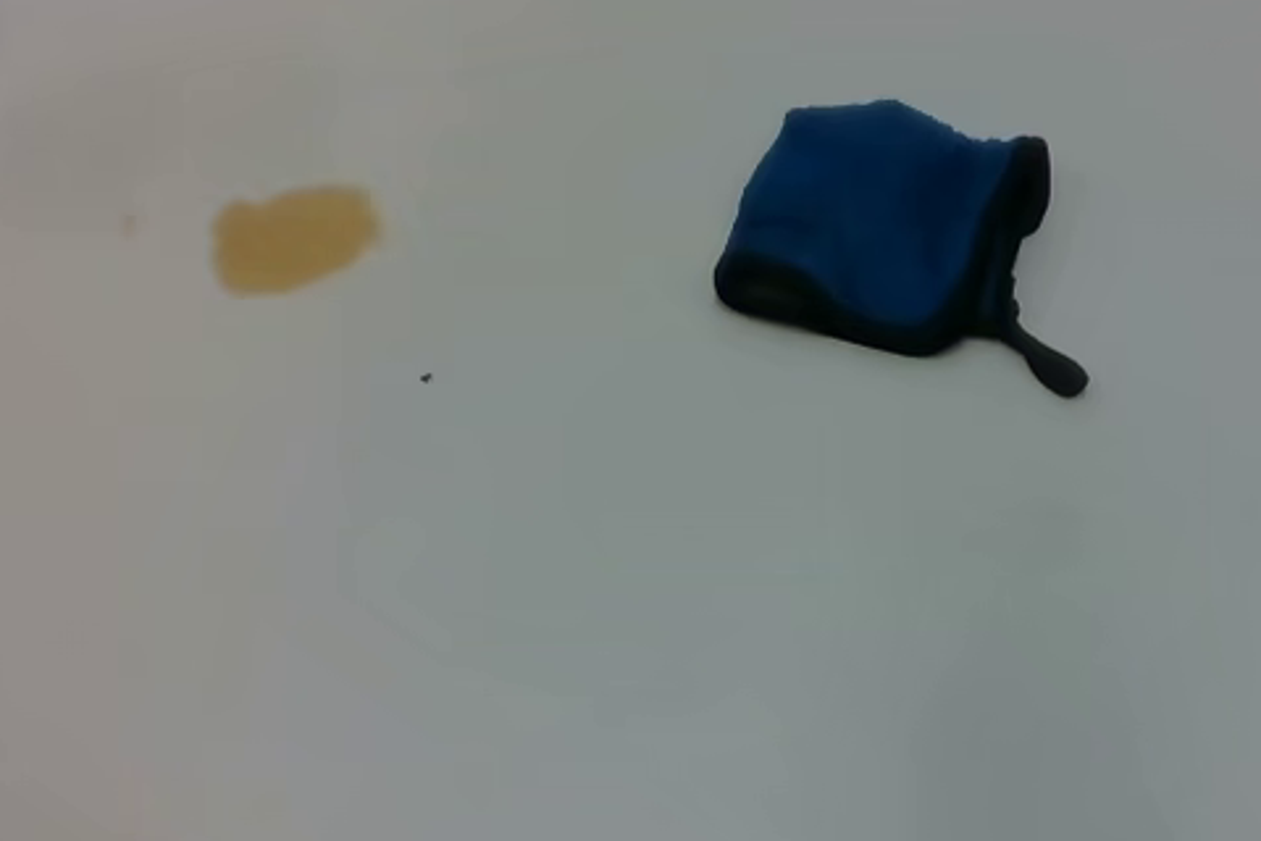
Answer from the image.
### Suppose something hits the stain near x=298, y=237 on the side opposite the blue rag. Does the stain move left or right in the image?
right

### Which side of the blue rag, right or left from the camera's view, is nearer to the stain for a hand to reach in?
left

